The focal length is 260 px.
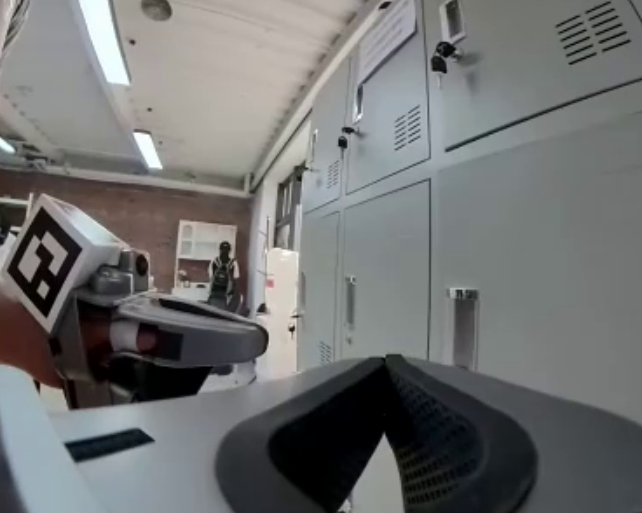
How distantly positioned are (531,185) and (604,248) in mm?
92

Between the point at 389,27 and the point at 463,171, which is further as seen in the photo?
the point at 389,27

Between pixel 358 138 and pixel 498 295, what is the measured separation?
0.455 meters

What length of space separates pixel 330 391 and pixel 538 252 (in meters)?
0.225

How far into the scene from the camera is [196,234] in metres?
4.593

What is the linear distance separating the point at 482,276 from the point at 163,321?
0.936ft

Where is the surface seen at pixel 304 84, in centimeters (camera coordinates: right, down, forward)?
(-22.6, -163.6, 227.5)

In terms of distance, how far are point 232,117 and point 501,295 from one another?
11.303ft

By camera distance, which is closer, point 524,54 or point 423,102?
point 524,54

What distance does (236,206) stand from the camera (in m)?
4.743

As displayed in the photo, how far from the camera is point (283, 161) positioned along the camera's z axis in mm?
3546

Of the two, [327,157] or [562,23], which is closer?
[562,23]

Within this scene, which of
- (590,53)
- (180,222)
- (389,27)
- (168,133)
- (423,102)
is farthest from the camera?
(180,222)

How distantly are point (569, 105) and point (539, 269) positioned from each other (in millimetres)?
163

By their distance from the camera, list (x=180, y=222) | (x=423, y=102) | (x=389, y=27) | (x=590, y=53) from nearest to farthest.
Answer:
(x=590, y=53) → (x=423, y=102) → (x=389, y=27) → (x=180, y=222)

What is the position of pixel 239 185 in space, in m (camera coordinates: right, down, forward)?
(-1.488, -1.236, 4.716)

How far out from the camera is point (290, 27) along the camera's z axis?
5.193ft

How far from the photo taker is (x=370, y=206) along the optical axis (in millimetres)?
483

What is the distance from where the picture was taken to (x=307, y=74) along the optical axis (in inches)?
83.30

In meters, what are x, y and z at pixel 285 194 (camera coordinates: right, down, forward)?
(-0.546, -0.906, 3.914)

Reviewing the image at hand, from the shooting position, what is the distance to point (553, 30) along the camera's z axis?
0.147 m

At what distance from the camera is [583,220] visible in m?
0.150

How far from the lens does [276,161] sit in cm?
363.8
